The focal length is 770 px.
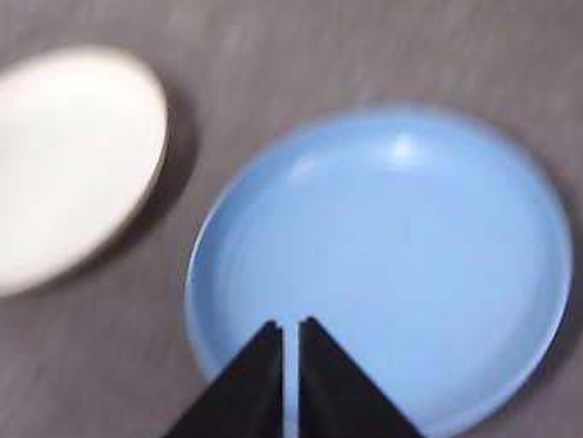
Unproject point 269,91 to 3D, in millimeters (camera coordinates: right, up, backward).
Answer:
(-15, 87, -522)

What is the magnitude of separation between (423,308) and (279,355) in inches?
11.76

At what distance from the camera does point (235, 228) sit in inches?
17.78

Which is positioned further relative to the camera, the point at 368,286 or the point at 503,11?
the point at 503,11

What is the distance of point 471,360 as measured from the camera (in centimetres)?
37.8

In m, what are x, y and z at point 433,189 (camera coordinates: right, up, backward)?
(0.080, 0.017, -0.437)

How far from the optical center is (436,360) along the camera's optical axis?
15.09 inches

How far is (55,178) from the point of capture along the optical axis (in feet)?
1.711

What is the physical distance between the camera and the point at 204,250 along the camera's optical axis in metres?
0.438

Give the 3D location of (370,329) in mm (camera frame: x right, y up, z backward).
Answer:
(41, -57, -403)

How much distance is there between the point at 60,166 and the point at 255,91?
14.3 centimetres

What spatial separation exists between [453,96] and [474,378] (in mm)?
183

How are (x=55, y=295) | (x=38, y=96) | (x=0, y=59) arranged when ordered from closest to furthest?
(x=55, y=295), (x=38, y=96), (x=0, y=59)

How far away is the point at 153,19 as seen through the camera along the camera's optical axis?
0.603 meters

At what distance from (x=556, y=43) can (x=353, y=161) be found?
0.148 metres

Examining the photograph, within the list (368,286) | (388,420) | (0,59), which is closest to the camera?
(388,420)

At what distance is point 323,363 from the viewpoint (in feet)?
0.346

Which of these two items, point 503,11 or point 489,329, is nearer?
point 489,329

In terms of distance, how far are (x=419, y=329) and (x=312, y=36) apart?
0.240 m

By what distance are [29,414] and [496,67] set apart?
342 millimetres

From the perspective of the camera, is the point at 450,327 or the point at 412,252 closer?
the point at 450,327

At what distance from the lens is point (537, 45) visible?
1.563 feet

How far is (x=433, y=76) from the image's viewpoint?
1.598 feet
